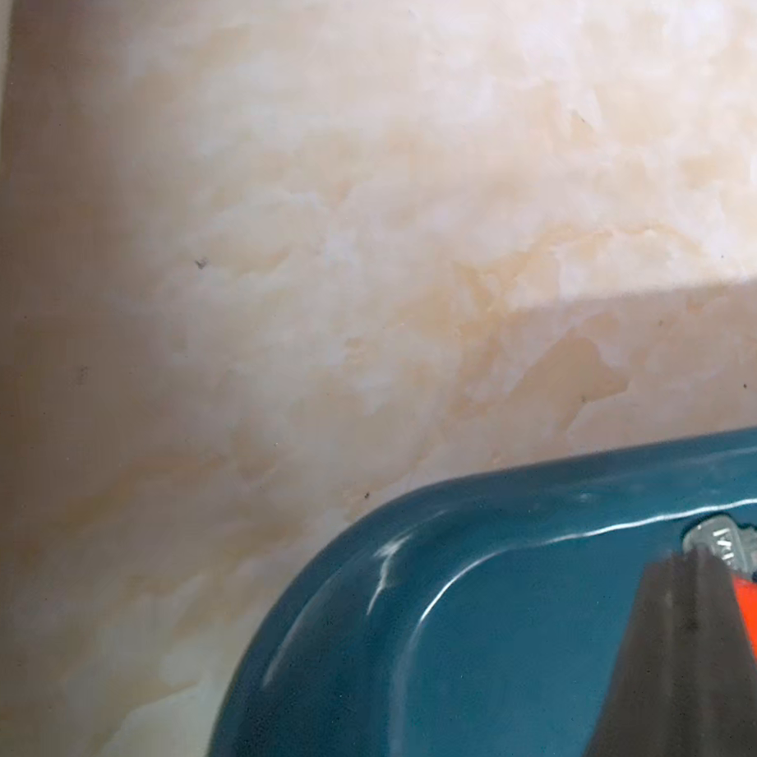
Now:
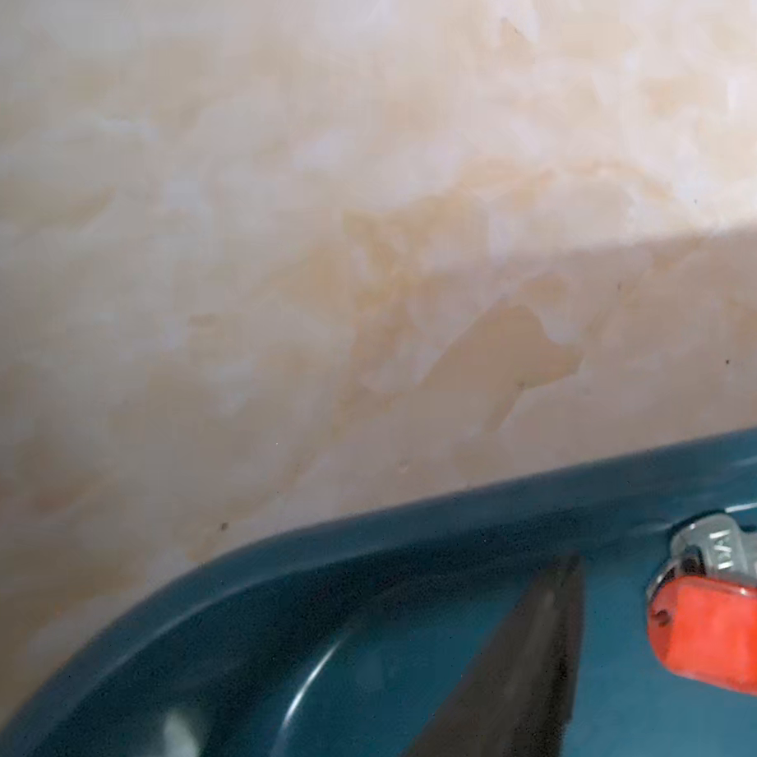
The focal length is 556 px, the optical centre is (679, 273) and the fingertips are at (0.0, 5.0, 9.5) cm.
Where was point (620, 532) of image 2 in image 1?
[653, 516]
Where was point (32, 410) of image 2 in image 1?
[239, 405]
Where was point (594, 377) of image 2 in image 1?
[639, 394]
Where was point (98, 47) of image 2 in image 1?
[282, 139]
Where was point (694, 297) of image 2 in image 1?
[719, 334]
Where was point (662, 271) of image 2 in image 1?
[694, 312]
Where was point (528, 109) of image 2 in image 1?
[591, 183]
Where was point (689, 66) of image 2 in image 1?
[718, 147]
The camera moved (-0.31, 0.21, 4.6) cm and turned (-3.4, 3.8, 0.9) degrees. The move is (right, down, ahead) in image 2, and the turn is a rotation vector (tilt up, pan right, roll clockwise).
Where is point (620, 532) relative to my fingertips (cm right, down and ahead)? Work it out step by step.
Match in image 1: (653, 516)
Lens distortion: small
Corrected for the turn = (653, 516) rotated by (3.4, -3.8, -0.9) degrees = (620, 479)
Shift in y = 479 − 532 = -53 px
Pixels from centre = 479 − 273 = 206 px
Depth = (focal length × move down − pixels from centre × move ahead) ÷ shift = (556 × 0.21 − 206 × 4.6) ÷ (-53) = (116.76 − 947.6) ÷ (-53) = -830.84 ÷ (-53) = 15.7 cm
Right of the camera ≈ -1.7 cm
Down from the camera ≈ 6.9 cm
Offset = (right, down, depth) − fingertips = (-1.7, 6.9, 15.7) − (0.0, 5.0, 9.5) = (-1.7, 1.9, 6.2) cm
Is that point where the fingertips would close? no
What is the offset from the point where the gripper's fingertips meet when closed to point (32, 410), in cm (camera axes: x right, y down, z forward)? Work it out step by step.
Match in image 1: (239, 405)
Lens distortion: small
Corrected for the turn = (239, 405) rotated by (3.4, -3.8, -0.9) degrees = (184, 385)
Shift in x = 184 − 32 = 152 px
Pixels from centre = 184 − 679 = -495 px
Depth = (focal length × move right − pixels from centre × move ahead) ÷ shift = (556 × (-0.31) − (-495) × 4.6) ÷ 152 = (-172.36 − (-2277)) ÷ 152 = 2104.64 ÷ 152 = 13.8 cm
Right of the camera ≈ -16.2 cm
Down from the camera ≈ 3.2 cm
Offset = (right, down, depth) − fingertips = (-16.2, 3.2, 13.8) − (0.0, 5.0, 9.5) = (-16.2, -1.8, 4.3) cm
Is that point where the fingertips would close? no
